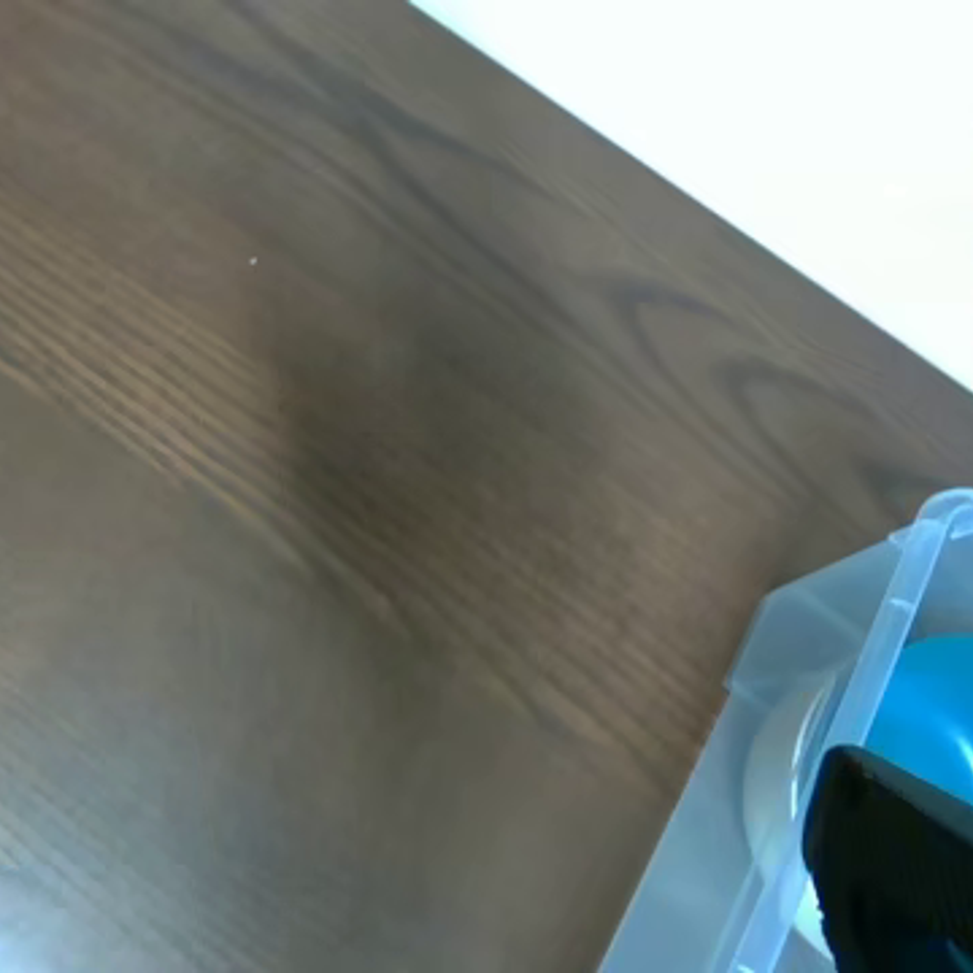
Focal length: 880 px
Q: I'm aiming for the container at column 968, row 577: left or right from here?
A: right
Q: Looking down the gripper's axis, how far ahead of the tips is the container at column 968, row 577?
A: 11.1 inches
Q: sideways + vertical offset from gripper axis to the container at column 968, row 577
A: right by 11.2 inches / down by 5.8 inches
